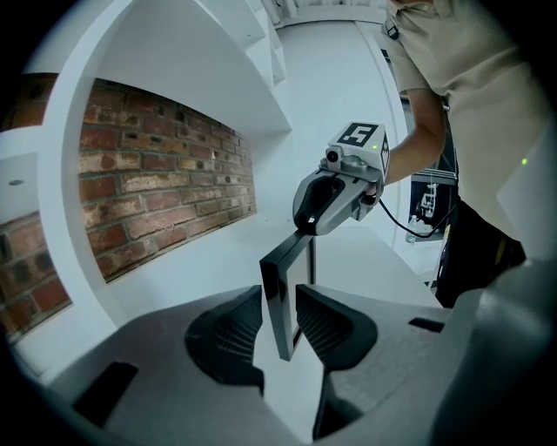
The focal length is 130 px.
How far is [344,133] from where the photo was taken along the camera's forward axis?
179 millimetres

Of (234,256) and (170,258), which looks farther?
(234,256)

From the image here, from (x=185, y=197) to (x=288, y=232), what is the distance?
17.98 inches

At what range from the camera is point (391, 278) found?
0.772 ft

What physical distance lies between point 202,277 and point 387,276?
1.508ft

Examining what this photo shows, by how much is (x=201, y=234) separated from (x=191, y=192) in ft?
0.547

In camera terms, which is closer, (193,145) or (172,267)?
(172,267)

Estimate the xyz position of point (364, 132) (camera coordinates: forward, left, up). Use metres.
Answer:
(0.155, -0.126, 0.134)

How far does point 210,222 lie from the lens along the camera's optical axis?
0.517m

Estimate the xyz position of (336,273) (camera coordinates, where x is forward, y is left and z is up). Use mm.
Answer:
(286, -133, -122)

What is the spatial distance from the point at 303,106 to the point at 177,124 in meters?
0.593

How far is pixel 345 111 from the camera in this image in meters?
0.530

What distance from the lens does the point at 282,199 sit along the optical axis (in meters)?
0.703

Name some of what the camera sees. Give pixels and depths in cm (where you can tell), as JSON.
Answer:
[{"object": "white table", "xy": [357, 258], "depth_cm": 33.8}, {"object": "thin dark strut", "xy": [311, 258]}]

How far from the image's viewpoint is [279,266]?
0.097m

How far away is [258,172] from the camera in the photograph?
27.45 inches

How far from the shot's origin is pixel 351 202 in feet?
0.503

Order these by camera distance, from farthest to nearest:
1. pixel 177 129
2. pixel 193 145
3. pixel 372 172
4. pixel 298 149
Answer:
1. pixel 298 149
2. pixel 193 145
3. pixel 177 129
4. pixel 372 172
